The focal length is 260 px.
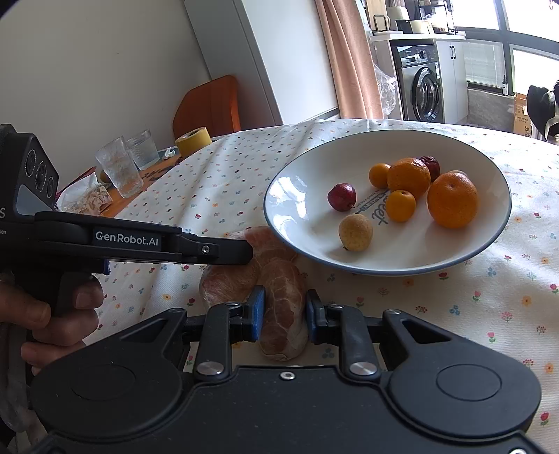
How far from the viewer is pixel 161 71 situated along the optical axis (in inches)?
41.40

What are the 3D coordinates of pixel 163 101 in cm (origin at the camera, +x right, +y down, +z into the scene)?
(-64.8, -67.4, 113.5)

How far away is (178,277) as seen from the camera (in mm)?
229

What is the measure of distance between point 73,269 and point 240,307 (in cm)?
10.5

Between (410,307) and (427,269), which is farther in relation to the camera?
(410,307)

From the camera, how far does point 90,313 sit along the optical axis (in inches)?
4.91

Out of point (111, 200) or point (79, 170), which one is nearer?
point (111, 200)

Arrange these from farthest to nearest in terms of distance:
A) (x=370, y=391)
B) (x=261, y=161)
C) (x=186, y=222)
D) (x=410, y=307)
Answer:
1. (x=261, y=161)
2. (x=186, y=222)
3. (x=410, y=307)
4. (x=370, y=391)

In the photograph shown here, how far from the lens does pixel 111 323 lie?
0.20m

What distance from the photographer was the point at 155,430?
3.4 centimetres

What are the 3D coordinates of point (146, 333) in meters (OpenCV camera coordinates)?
(-0.047, 0.034, 0.073)

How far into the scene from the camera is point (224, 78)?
1035 millimetres

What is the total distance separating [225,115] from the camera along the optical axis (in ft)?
3.36

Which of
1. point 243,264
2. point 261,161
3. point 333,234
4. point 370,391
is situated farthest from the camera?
point 261,161

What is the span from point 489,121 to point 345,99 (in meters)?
1.92

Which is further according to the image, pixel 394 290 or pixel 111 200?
pixel 111 200

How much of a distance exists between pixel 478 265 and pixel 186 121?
1.36 m

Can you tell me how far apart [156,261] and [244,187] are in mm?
231

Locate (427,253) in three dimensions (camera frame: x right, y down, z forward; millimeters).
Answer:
(99, 16, 166)

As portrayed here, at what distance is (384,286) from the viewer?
0.16m

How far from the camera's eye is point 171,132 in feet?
4.04

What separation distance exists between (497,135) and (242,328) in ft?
1.40

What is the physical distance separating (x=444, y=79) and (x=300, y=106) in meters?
1.45
